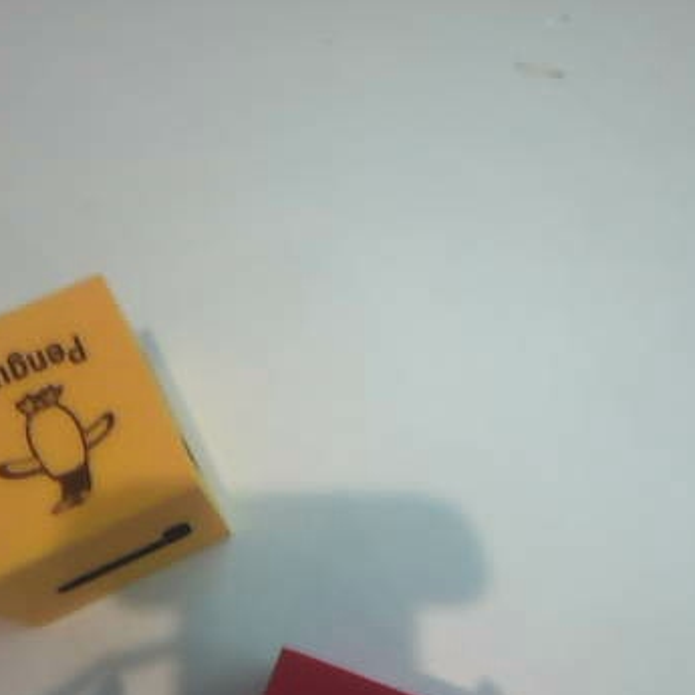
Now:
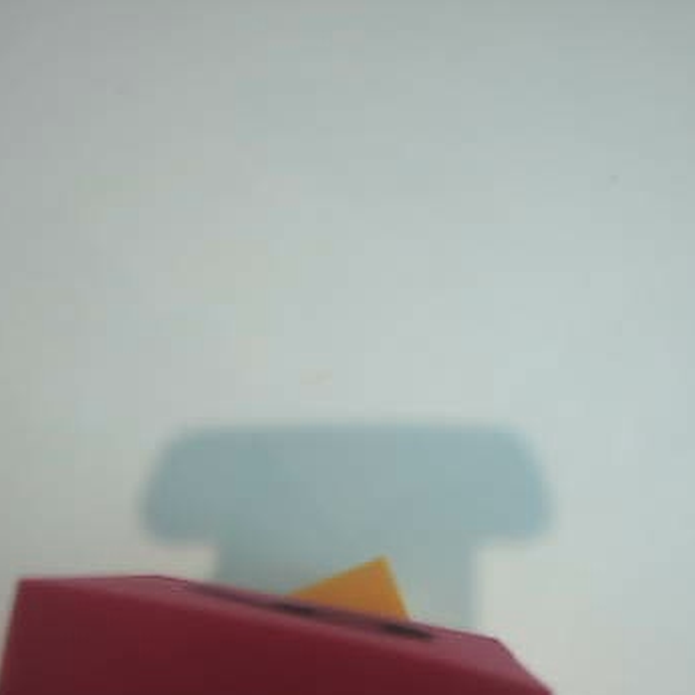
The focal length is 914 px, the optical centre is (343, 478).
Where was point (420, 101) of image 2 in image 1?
out of view
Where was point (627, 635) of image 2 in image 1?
[347, 387]
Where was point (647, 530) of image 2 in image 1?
[362, 307]
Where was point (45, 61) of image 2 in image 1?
out of view
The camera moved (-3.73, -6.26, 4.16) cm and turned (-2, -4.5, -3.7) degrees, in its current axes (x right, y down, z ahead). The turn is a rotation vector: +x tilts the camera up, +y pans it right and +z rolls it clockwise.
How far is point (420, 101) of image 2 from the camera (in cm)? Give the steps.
Match in image 1: out of view, so can't triangulate
Estimated depth ≈ 22.1 cm
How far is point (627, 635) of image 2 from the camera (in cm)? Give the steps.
Match in image 1: (347, 387)
Lens distortion: small
With the camera's turn undone = (347, 387) rotated by (2, 4.5, 3.7) degrees = (426, 357)
Parallax in y = 357 - 635 = -278 px
Pixels from centre = 357 - 478 = -121 px
Depth = (focal length × move down - pixels from centre × move ahead) / parallax = (914 × (-6.26) - (-121) × 4.16) / (-278) = (-5721.64 - (-503.36)) / (-278) = -5218.28 / (-278) = 18.8 cm
